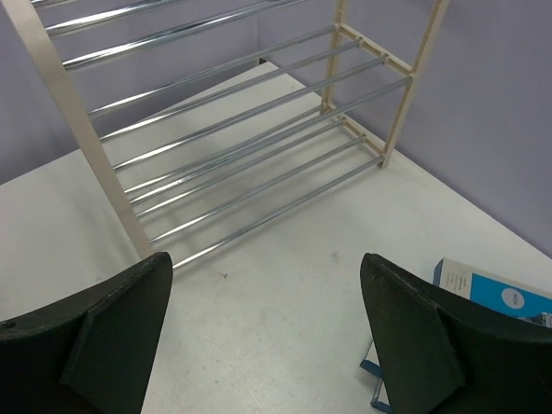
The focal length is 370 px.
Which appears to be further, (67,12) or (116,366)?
(67,12)

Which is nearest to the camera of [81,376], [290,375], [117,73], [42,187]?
[81,376]

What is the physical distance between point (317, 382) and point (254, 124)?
1.631ft

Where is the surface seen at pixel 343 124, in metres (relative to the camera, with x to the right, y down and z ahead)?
(0.137, -0.168, 0.752)

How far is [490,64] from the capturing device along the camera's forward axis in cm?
49.8

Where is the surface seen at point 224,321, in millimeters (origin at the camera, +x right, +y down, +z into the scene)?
(-72, 158, 504)

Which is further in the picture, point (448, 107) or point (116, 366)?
point (448, 107)

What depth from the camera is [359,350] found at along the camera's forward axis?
48.5 cm

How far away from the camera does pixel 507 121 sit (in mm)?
522

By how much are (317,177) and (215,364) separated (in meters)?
0.358

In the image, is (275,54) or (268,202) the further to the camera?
(275,54)

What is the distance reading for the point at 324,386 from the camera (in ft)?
1.500

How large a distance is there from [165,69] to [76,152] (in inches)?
9.75

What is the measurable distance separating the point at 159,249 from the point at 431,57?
512mm

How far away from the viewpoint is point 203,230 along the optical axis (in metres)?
0.594

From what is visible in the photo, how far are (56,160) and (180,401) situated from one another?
1.655 feet

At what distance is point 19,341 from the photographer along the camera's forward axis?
0.193ft

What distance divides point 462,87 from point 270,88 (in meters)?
0.412

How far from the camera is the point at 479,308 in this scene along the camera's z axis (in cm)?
8.6

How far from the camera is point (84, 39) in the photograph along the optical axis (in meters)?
0.620

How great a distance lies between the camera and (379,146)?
678 millimetres

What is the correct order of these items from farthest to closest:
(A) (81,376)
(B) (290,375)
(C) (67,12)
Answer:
(C) (67,12), (B) (290,375), (A) (81,376)

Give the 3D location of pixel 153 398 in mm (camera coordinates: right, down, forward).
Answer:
(-151, 236, 444)
